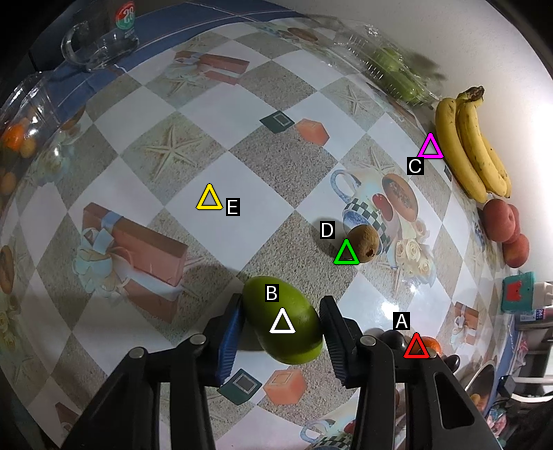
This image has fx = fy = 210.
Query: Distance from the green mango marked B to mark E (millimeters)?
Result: 90 millimeters.
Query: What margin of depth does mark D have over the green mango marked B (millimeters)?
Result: 45 millimeters.
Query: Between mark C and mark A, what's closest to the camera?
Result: Mark A.
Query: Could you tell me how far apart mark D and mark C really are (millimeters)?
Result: 223 millimeters.
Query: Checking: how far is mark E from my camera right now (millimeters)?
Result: 133 millimeters.
